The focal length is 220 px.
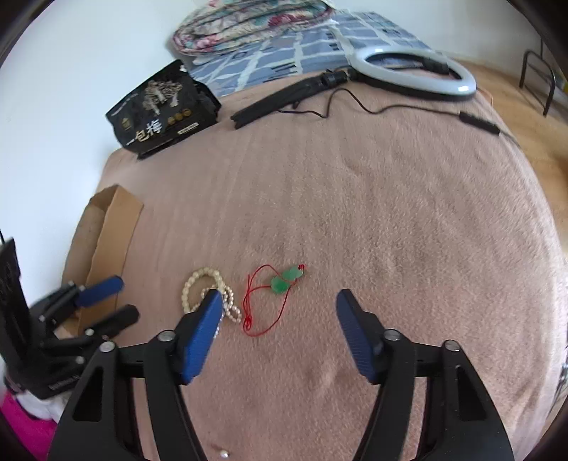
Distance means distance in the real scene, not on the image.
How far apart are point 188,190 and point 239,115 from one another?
147 millimetres

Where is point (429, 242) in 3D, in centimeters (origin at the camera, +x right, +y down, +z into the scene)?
(12.9, 0.6, 15.6)

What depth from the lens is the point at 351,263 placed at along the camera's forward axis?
175 millimetres

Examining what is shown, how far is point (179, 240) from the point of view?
0.832 ft

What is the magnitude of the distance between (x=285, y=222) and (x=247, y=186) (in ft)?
0.244

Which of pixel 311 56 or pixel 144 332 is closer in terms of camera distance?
pixel 144 332

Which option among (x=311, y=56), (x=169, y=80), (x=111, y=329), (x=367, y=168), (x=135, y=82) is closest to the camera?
(x=111, y=329)

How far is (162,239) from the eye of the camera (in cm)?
26.8

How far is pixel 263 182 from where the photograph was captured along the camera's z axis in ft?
0.811

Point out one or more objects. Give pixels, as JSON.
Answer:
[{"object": "red cord", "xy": [282, 298]}, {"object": "loose pearl", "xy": [223, 452]}, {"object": "bracelets", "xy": [206, 284]}]

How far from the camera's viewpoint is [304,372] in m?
0.149

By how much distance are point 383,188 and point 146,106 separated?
427mm

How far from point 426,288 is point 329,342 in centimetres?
8.9

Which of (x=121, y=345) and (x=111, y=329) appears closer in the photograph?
(x=111, y=329)

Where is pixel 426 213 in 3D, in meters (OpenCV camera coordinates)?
(0.134, -0.020, 0.166)

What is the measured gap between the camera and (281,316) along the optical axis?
17.5 centimetres

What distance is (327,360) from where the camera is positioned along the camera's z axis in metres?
0.147

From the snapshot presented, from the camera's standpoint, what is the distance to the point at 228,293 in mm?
199
